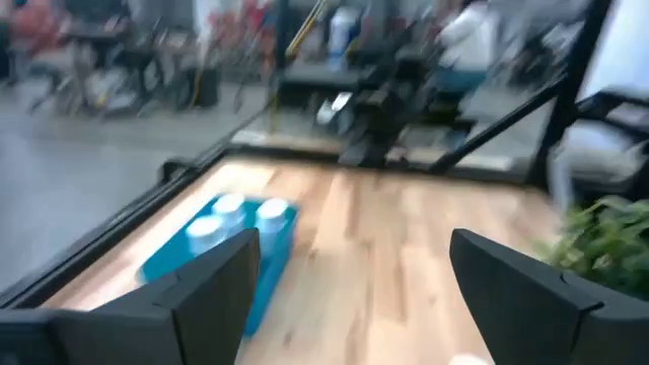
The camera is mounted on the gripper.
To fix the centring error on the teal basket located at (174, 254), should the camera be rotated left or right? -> left
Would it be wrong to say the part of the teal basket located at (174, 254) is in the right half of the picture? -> yes
